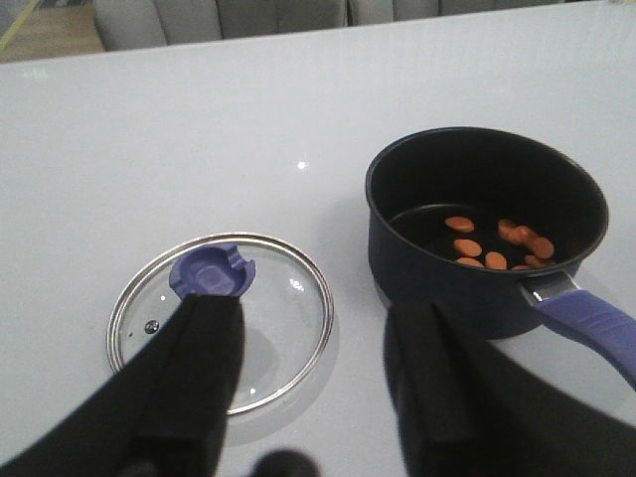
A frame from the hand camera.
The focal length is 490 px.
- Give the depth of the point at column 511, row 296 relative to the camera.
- Roughly 314 millimetres
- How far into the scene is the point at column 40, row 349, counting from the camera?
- Roughly 374 millimetres
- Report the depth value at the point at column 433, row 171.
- Roughly 447 millimetres
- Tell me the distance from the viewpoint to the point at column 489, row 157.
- Roughly 427 millimetres
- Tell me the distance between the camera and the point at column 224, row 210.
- Roughly 488 millimetres
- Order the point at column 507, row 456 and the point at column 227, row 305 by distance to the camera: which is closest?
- The point at column 507, row 456
